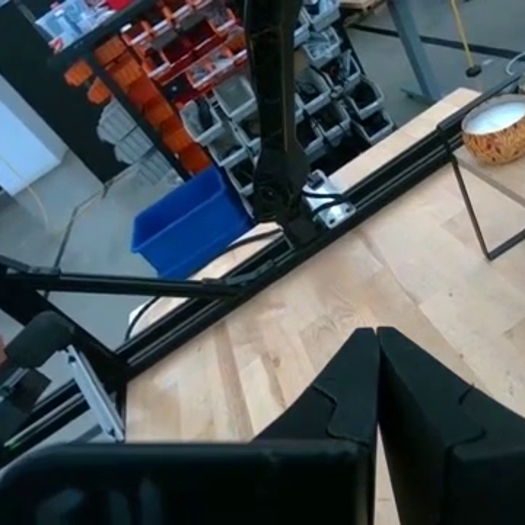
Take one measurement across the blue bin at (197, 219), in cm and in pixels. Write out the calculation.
Real span ≈ 51.8 cm
Edges: (145, 257), (237, 194)
Span in pixels = √((237 - 145)² + (257 - 194)²) = 112 px
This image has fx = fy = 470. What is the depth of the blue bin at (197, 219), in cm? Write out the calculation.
Distance from the camera = focal length · real span / span in pixels = 470 · 51.8 / 112 = 217.4 cm
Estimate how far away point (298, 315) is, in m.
0.639
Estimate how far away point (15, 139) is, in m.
4.335
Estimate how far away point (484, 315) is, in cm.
49.2
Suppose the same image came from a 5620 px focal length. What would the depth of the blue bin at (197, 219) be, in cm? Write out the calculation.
Distance from the camera = focal length · real span / span in pixels = 5620 · 51.8 / 112 = 2599.2 cm
